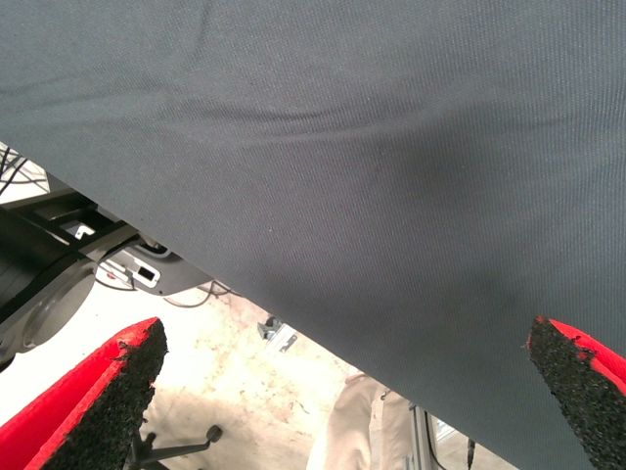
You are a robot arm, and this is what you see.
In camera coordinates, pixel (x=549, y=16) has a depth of 11.2 cm.
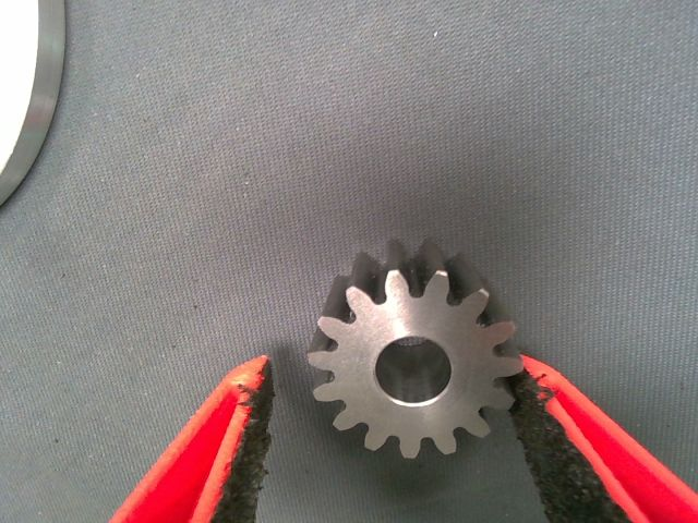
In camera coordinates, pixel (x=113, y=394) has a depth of 12.0 cm.
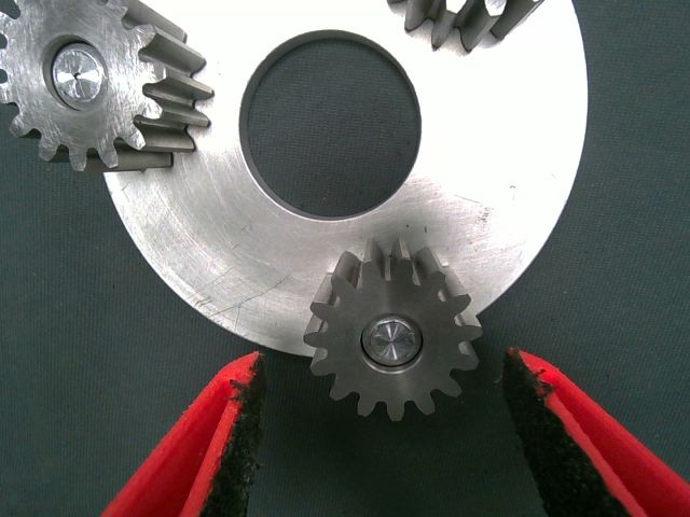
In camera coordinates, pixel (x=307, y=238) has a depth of 12.7 cm.
